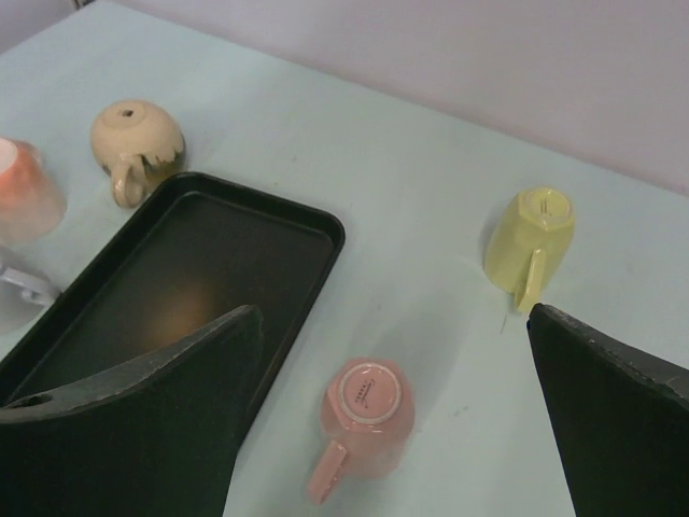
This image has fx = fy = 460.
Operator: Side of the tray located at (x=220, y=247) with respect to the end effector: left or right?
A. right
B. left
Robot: B
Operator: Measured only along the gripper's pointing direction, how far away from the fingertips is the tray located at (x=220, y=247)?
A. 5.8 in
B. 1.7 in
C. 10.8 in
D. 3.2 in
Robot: C
